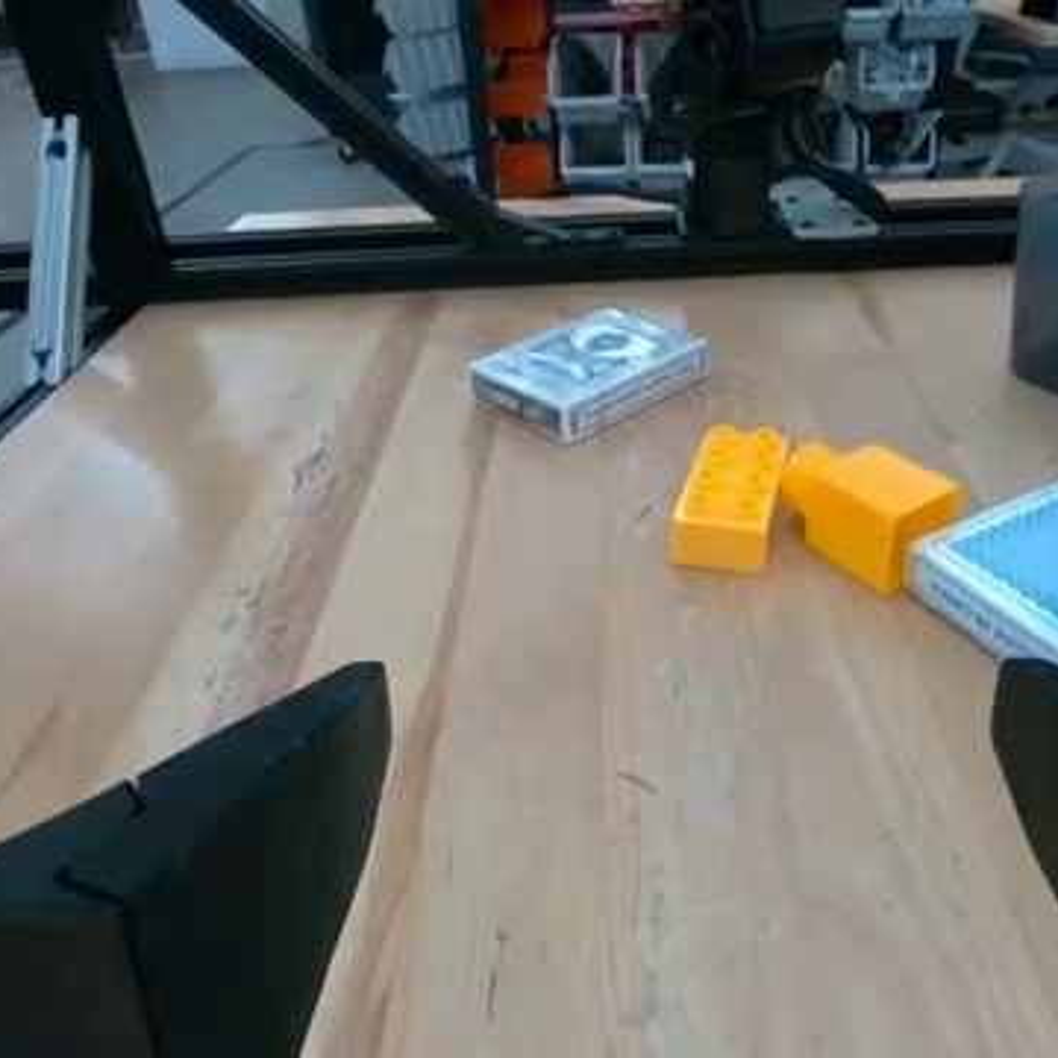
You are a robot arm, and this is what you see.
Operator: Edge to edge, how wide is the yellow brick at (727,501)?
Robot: ~1.2 inches.
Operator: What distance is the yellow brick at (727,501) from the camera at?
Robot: ~12.9 inches.
